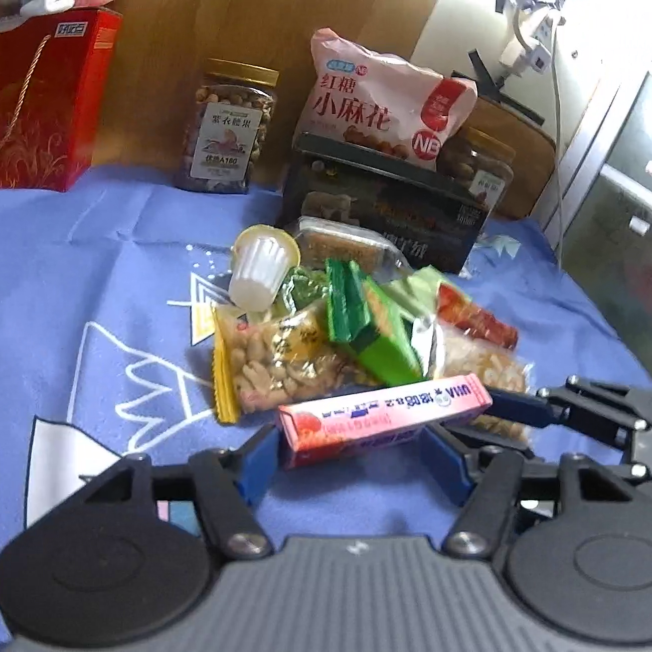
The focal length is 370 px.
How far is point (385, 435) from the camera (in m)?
0.173
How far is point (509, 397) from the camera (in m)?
0.200
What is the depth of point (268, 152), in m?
0.451
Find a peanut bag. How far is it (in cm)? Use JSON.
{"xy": [277, 361], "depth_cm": 18.0}
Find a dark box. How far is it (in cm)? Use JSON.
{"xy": [388, 215], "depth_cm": 34.4}
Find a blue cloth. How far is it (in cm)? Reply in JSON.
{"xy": [72, 280], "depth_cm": 18.6}
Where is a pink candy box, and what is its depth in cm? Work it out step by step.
Position in the image: (383, 416)
Edge pixels: (379, 389), (391, 440)
Span in pixels = √((391 − 379)² + (440 − 389)²) = 52 px
Real span ≈ 2.5 cm
Distance = focal length × real span ÷ span in pixels = 370 × 2.5 ÷ 52 = 17.8 cm
